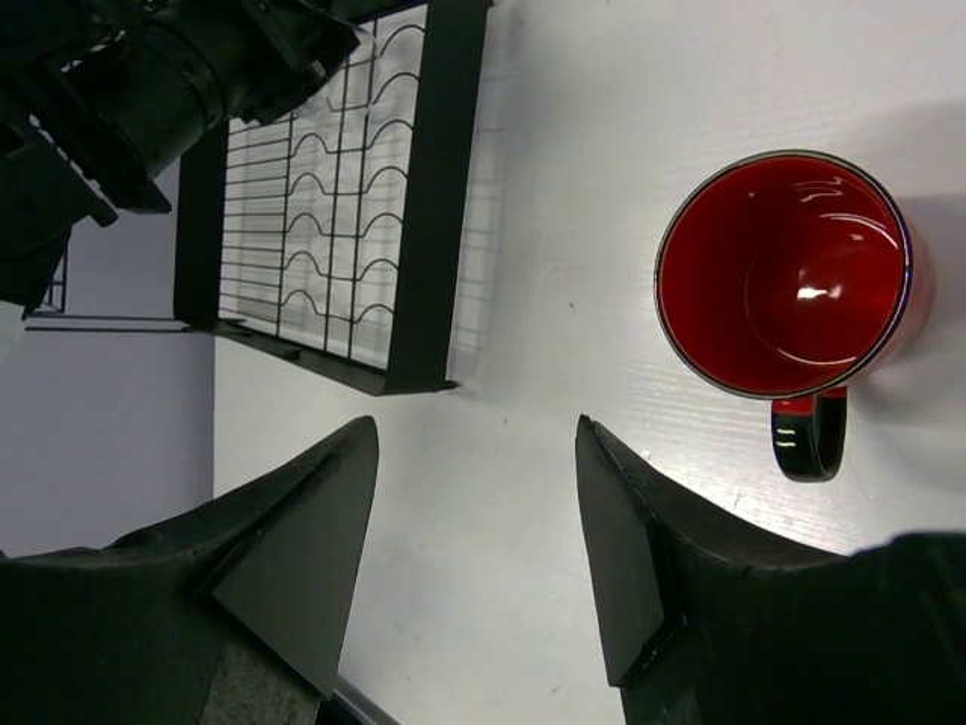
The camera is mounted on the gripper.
- If you covered the half of the photo that doesn't show the part of the dish rack at (320, 218), which half would stay visible, right or left?
- left
- Of the two upright gridlines in a rule-of-thirds overlay, which one, left or right, is more distant from the red mug?
- left
